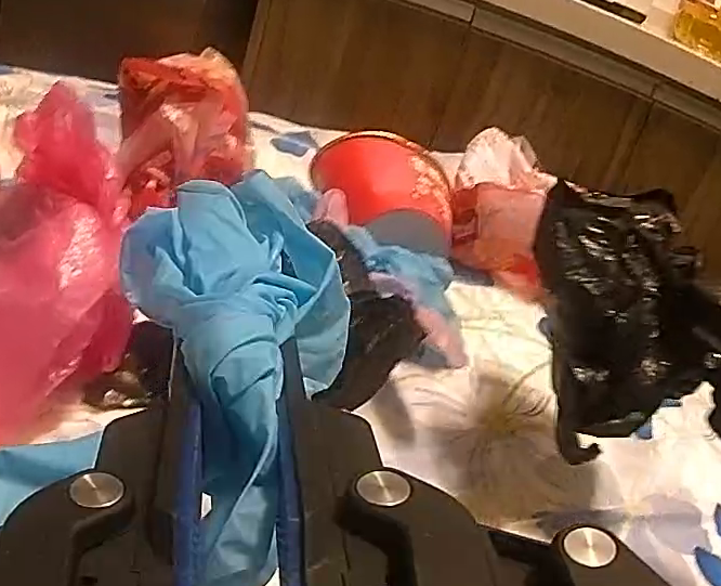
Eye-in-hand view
For the surface at (541, 396) and the blue glove located at (230, 313), whose distance to the camera is larger? -> The surface at (541, 396)
Which object, the surface at (277, 91) or the surface at (135, 382), has more distance to the camera? -> The surface at (277, 91)
Who's closer to the camera, the surface at (430, 433) or the surface at (143, 452)? -> The surface at (143, 452)
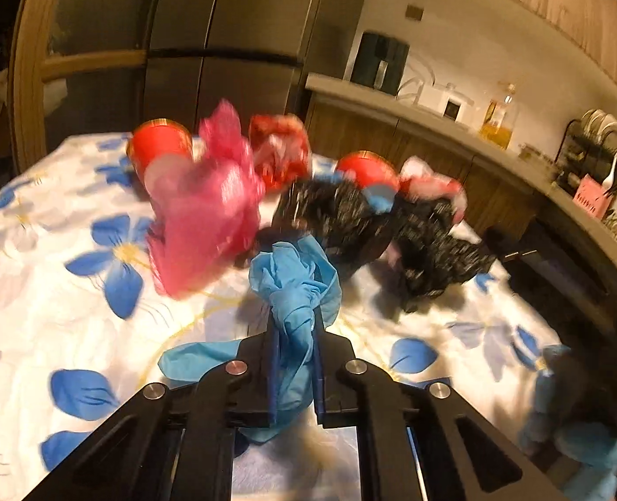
For the surface at (484, 218) and the pink bag located at (203, 221), whose distance to the camera is larger? -> The surface at (484, 218)
Which object, the surface at (94, 99) or the surface at (302, 212), has more distance to the camera? -> The surface at (94, 99)
Who's closer to the camera, the surface at (363, 368) or the surface at (472, 301)? -> The surface at (363, 368)
